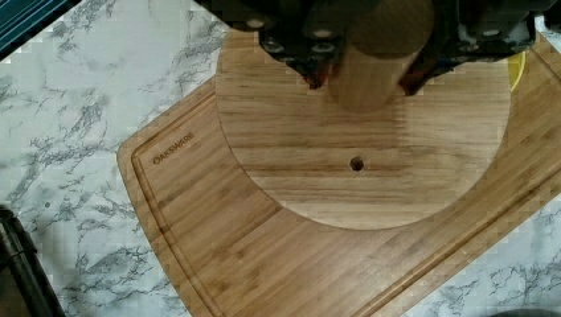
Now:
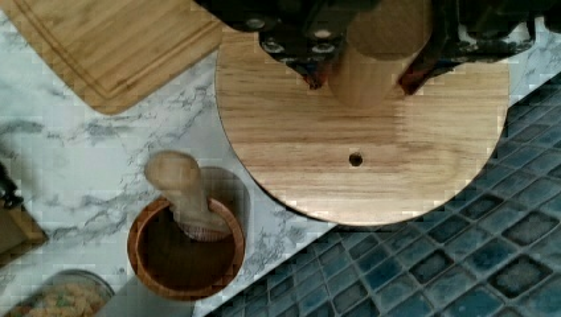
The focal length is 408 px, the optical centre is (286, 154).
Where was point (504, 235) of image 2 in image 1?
out of view
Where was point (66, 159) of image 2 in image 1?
out of view
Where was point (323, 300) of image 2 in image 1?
out of view
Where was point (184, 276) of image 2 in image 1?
out of view
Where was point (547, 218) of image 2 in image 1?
out of view
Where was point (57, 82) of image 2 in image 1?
out of view
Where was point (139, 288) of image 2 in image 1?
out of view
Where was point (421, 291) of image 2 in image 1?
out of view
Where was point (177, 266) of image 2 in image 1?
out of view
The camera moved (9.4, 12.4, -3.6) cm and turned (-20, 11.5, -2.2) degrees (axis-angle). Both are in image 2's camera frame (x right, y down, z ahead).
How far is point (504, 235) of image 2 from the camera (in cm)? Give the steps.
Match in image 1: out of view, so can't triangulate
Estimated depth ≈ 29.5 cm
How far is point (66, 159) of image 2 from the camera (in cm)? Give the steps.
Match in image 1: out of view, so can't triangulate
Estimated depth ≈ 45.1 cm
